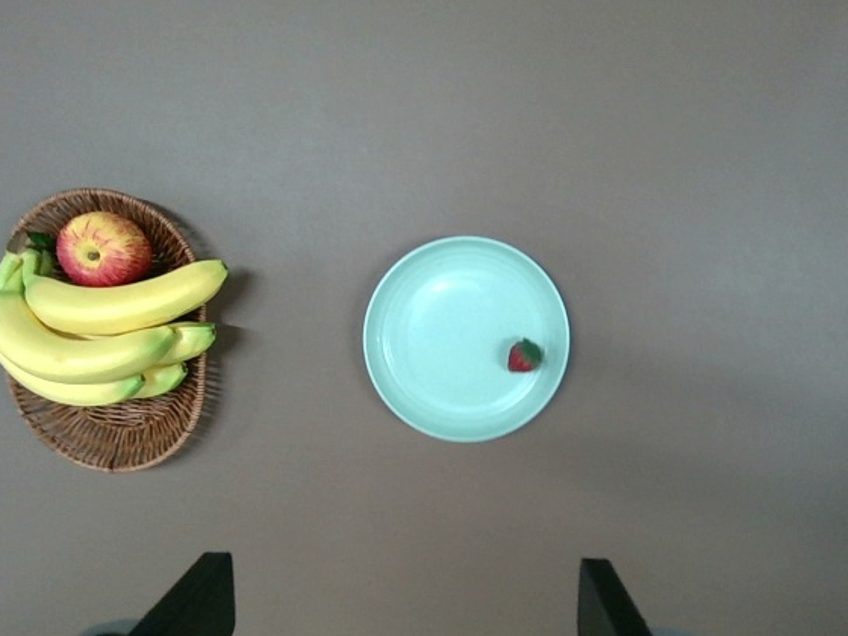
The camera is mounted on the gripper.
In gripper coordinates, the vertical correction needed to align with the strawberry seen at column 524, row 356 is 4.0 cm up.
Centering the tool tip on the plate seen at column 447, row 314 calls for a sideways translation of 1.3 cm to the right.
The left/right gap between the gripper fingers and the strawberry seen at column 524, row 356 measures 8.7 cm to the right.
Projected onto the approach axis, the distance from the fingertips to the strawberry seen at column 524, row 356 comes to 40.3 cm.
